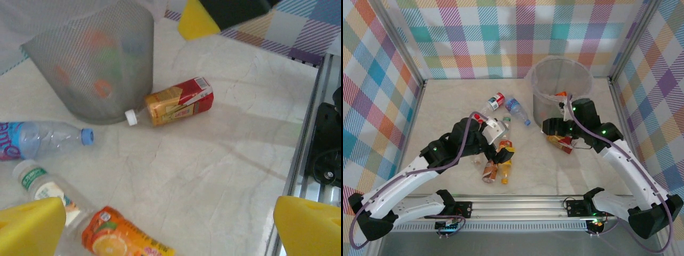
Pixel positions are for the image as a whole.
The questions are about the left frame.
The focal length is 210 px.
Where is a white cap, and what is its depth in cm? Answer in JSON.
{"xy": [131, 117], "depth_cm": 40.9}
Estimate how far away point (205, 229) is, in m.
0.337
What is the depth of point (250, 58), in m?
0.581
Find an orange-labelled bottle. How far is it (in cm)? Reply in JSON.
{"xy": [120, 240], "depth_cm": 27.5}
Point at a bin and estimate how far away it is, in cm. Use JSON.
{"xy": [101, 69], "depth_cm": 32.6}
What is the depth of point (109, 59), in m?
0.318
